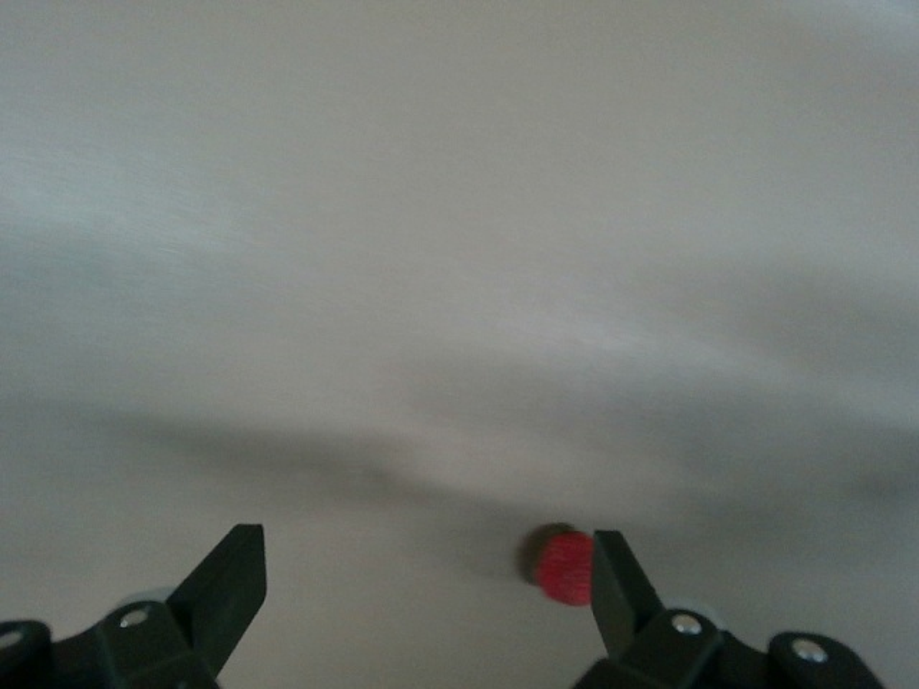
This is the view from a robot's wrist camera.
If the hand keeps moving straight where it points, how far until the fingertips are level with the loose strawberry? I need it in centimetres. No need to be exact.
7
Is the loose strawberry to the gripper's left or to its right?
right
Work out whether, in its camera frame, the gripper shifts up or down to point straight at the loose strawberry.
down
